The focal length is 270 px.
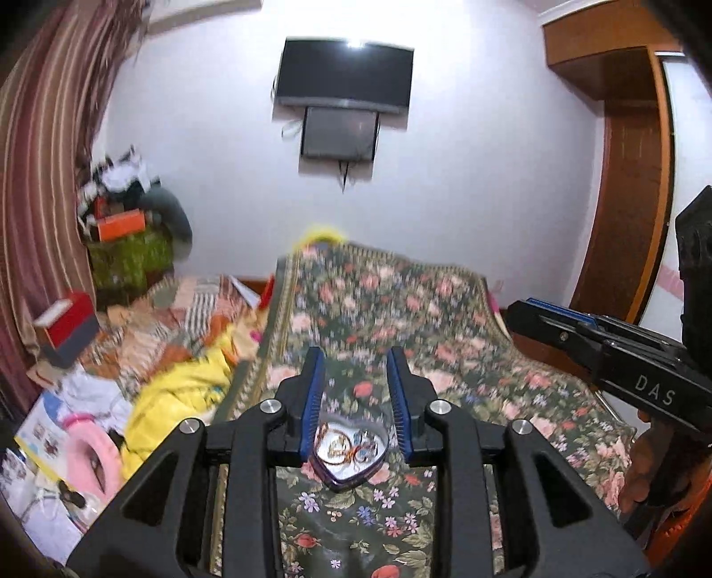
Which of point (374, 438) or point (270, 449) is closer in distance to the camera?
point (270, 449)

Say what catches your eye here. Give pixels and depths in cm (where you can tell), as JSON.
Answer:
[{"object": "red-brown cord bracelet", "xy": [343, 449]}, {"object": "TV", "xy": [345, 75], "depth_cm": 113.4}, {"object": "floral bedspread", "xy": [445, 355]}, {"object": "wooden door", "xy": [632, 213]}, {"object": "yellow blanket", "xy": [178, 400], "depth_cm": 36.2}]

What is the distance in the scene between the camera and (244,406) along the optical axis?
0.336 m

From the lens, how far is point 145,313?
2.458 feet

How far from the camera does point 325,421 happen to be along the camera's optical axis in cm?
31.7

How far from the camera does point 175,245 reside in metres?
1.469

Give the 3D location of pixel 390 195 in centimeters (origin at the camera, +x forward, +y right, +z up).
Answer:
(149.5, 18.4, 51.6)

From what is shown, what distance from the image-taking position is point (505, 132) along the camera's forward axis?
1.353 m

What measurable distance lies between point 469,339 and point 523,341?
1252 mm

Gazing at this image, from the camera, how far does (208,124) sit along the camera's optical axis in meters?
1.206

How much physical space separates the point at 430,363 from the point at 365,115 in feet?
4.229

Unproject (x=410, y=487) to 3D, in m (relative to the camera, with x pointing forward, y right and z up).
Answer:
(0.255, 0.062, -0.238)

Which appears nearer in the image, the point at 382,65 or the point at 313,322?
the point at 313,322

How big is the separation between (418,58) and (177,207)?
163.8 cm

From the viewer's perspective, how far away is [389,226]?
157.3 centimetres

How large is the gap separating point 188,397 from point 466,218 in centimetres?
166.4

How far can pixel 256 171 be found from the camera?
136.8cm

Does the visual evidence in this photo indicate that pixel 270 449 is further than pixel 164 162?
No
